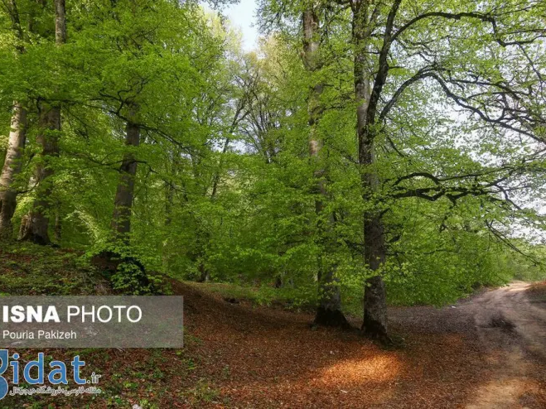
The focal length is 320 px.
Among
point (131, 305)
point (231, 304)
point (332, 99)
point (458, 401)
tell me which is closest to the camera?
point (458, 401)

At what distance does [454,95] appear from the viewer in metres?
9.63

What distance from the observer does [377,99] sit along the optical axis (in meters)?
9.95

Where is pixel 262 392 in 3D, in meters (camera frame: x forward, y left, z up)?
(6.35, 0.21, -3.74)

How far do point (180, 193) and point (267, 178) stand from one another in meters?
2.96

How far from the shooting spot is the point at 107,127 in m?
13.1

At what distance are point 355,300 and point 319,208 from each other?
7.33 metres

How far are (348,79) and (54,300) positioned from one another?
10481mm

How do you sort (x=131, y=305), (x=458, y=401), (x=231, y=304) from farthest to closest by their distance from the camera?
(x=231, y=304) > (x=131, y=305) > (x=458, y=401)

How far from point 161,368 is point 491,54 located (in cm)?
1164

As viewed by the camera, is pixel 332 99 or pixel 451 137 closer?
pixel 451 137

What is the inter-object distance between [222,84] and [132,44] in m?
10.3

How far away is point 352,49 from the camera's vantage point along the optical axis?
10.1m

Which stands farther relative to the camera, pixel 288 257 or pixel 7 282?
pixel 288 257

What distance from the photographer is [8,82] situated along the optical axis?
6.70 metres

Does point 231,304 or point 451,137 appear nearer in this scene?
point 451,137

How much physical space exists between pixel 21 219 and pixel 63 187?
2.80 meters

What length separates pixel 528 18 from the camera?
7347 mm

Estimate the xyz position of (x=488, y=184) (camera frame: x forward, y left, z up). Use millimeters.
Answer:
(7565, -5142, 484)

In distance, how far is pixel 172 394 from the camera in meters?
5.61

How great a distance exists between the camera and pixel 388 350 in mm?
9841

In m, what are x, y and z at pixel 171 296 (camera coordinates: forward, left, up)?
(11.19, 3.53, -3.23)

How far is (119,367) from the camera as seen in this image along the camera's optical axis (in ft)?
19.6
